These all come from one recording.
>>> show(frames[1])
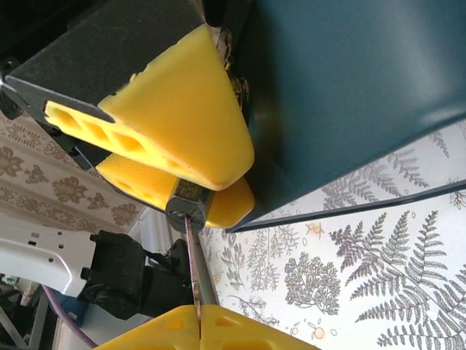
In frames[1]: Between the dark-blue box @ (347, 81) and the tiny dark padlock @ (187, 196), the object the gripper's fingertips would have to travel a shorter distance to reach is the tiny dark padlock.
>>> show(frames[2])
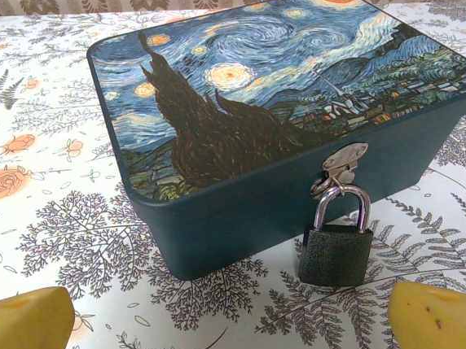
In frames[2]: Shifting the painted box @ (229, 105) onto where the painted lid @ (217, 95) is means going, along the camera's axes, 0.6 cm left, 0.5 cm up and 0.4 cm forward.
